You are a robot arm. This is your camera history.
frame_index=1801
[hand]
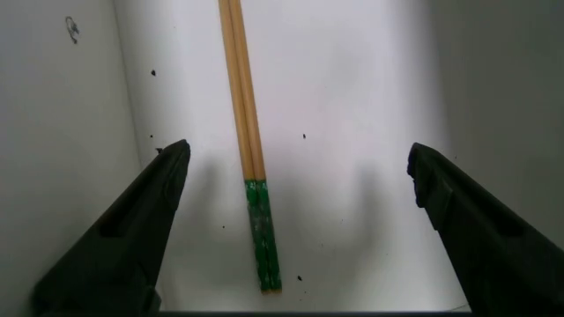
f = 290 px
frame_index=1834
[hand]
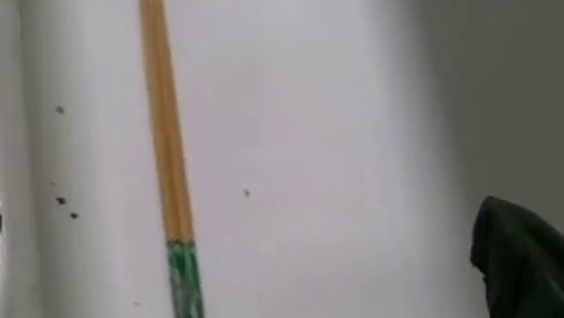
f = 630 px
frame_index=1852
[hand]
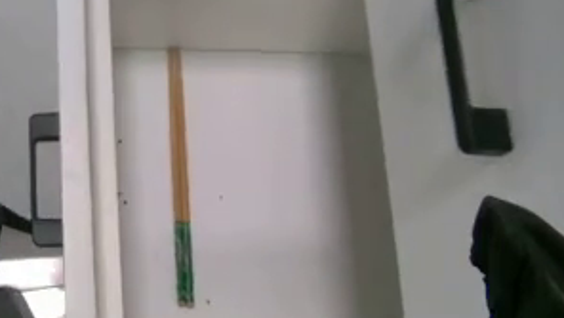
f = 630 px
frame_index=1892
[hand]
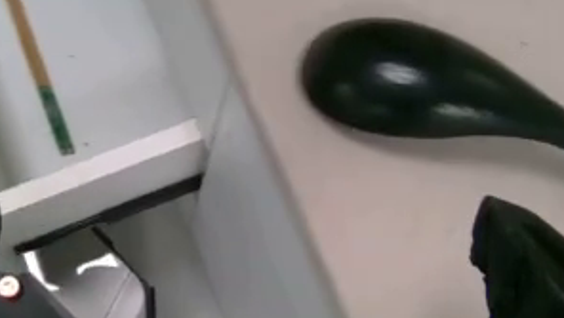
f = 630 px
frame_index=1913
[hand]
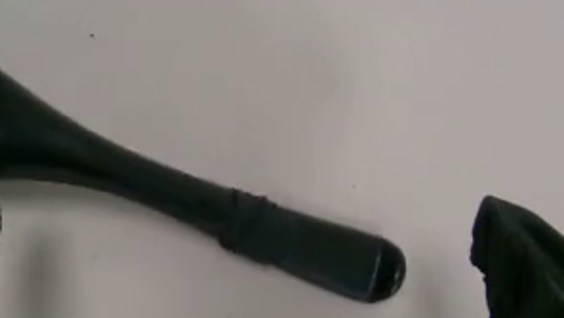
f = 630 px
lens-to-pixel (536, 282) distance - 10.3 cm
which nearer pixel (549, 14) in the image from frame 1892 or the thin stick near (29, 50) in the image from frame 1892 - Pixel (549, 14) in the image from frame 1892
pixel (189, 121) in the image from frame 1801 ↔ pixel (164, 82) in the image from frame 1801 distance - 2.6 cm
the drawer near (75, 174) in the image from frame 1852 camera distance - 33.8 cm
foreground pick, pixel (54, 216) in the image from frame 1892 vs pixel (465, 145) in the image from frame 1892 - Pixel (465, 145) in the image from frame 1892
